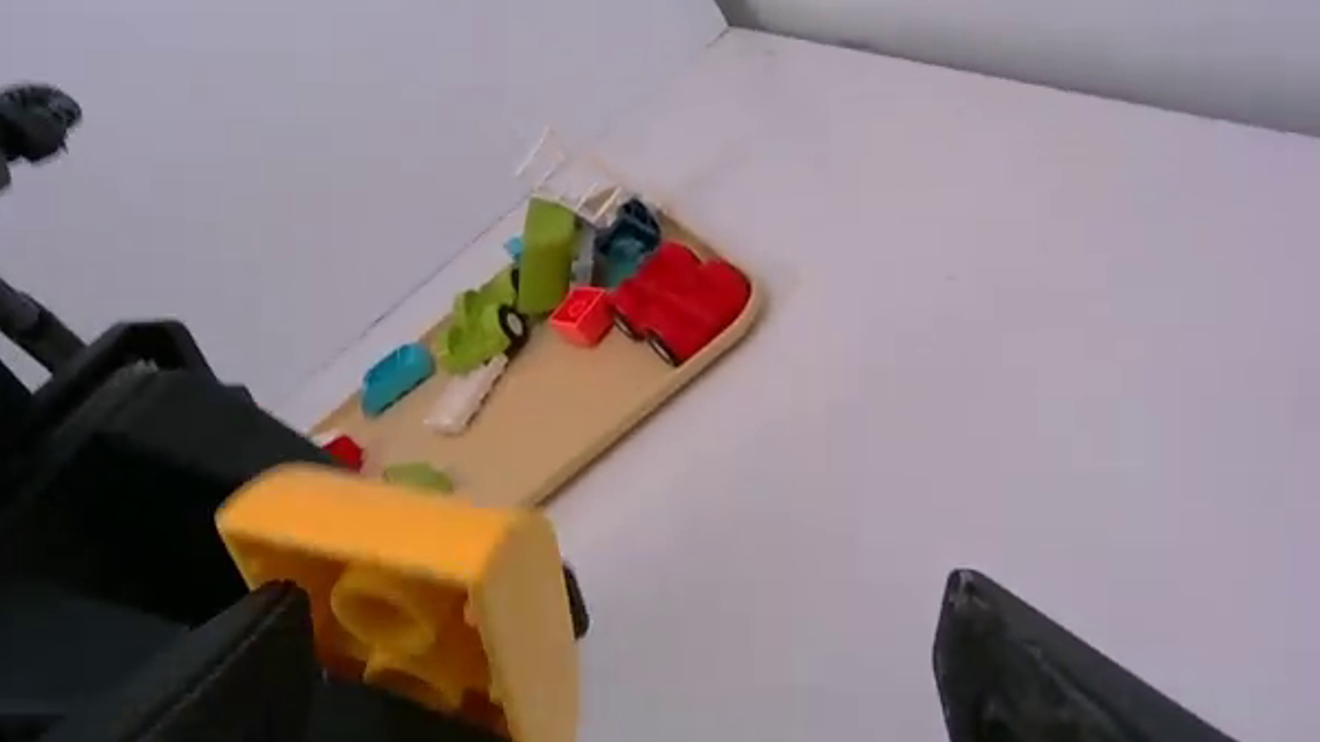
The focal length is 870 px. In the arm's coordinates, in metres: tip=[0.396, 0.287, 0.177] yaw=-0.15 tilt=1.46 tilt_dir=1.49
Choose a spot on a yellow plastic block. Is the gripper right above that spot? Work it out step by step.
Yellow plastic block: at (440, 603)
Going straight down, the gripper lands at: (622, 623)
Offset right in the image ~ -0.014 m
Offset up in the image ~ -0.001 m
Image right, in the arm's axes = (cos(yaw), sin(yaw)) = (cos(-0.15), sin(-0.15)) = (0.989, -0.149)
Image up, in the arm's axes = (-sin(yaw), cos(yaw)) = (0.149, 0.989)
Move = offset right * image right + offset up * image up = -0.014 * (0.989, -0.149) + (-0.001) * (0.149, 0.989) = (-0.014, 0.001) m
New position = tip + move = (0.396, 0.287) + (-0.014, 0.001) = (0.382, 0.288) m
Distance to move = sqrt((-0.014)**2 + 0.001**2) = 0.014 m
Lined up (within 0.02 m)? 0.014 < 0.02, so yes
